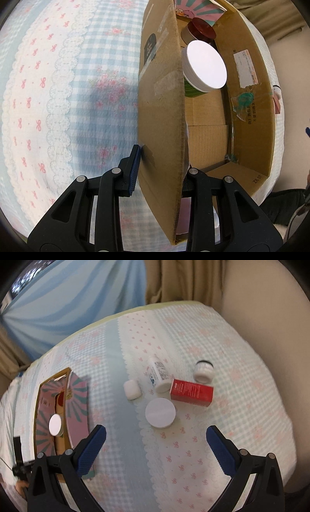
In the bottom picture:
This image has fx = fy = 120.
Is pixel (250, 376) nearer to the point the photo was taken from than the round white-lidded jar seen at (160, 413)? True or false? false
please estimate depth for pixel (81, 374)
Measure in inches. 15.0 in
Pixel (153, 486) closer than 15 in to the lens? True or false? true
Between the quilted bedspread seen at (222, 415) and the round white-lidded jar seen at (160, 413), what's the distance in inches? 6.5 in
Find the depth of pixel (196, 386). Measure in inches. 10.7 in
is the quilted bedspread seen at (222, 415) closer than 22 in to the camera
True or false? true
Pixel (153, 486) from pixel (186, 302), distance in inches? 32.8 in
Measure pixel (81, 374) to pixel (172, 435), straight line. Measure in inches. 14.8 in
